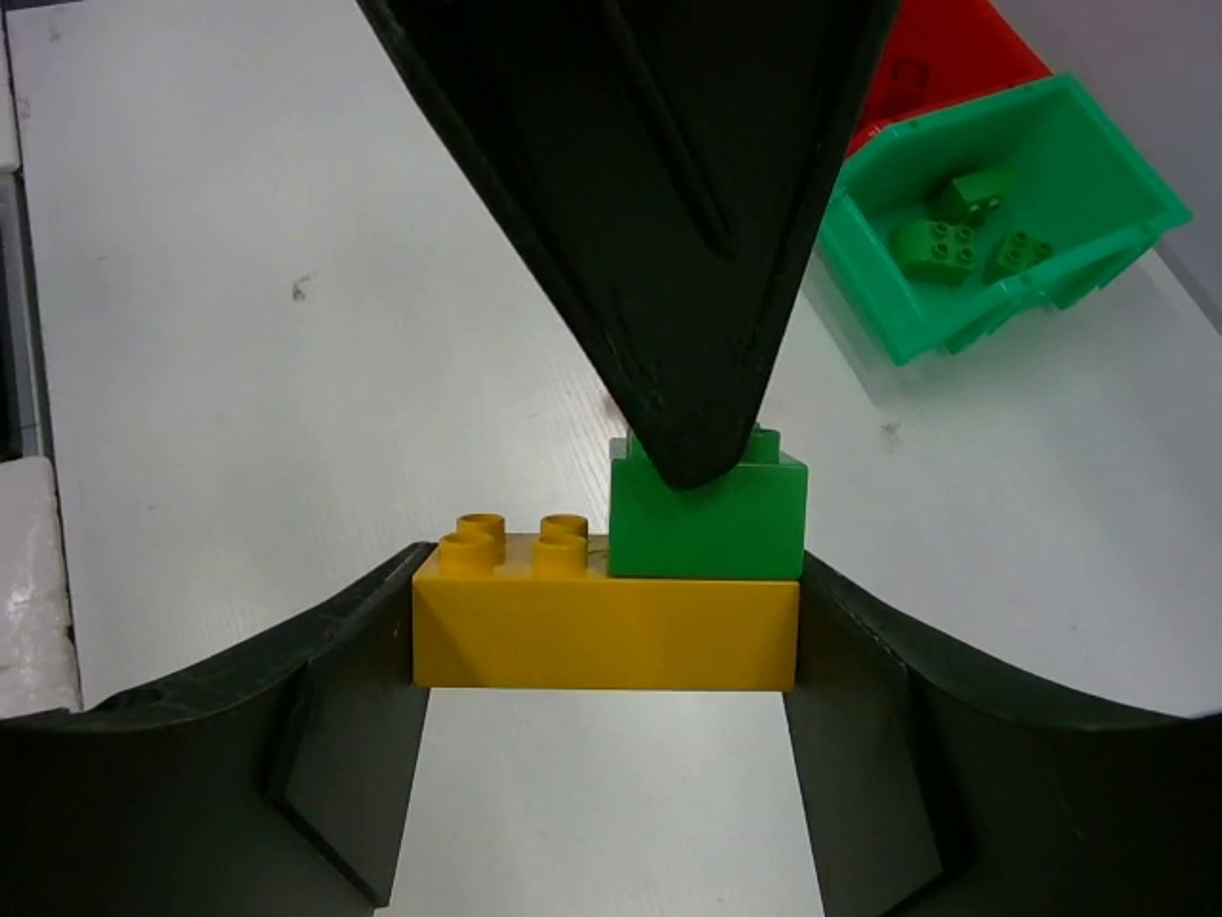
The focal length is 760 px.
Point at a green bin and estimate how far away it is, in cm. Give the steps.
Position in the image: (1089, 195)
Endpoints: (850, 299), (1117, 128)
Span in pixels = sqrt((1117 - 850)^2 + (299 - 128)^2) = 317 px
True span ≈ 18.6 cm
Depth = focal length * true span / span in pixels = 760 * 18.6 / 317 = 44.6 cm
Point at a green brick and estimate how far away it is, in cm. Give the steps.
Position in the image: (736, 526)
Endpoints: (611, 501), (805, 505)
Span in pixels = sqrt((805 - 611)^2 + (505 - 501)^2) = 194 px
True span ≈ 3.2 cm
Depth = focal length * true span / span in pixels = 760 * 3.2 / 194 = 12.5 cm
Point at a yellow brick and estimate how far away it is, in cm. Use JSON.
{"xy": [506, 619], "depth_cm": 12.3}
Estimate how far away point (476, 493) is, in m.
0.400
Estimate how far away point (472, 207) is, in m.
0.477
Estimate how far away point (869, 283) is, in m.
0.431
